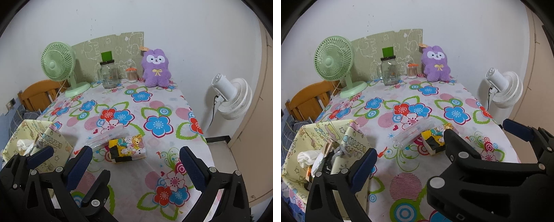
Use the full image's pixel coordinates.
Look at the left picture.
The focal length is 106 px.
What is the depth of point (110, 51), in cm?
41.7
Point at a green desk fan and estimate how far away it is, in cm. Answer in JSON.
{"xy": [58, 63], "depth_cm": 33.8}
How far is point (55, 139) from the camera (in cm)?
17.5
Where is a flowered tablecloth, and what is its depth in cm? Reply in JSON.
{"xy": [136, 172], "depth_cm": 18.8}
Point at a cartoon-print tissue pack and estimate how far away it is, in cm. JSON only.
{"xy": [128, 148], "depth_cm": 20.8}
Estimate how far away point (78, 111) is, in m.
0.378
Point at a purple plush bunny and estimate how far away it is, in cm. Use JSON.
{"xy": [156, 68], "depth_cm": 44.7}
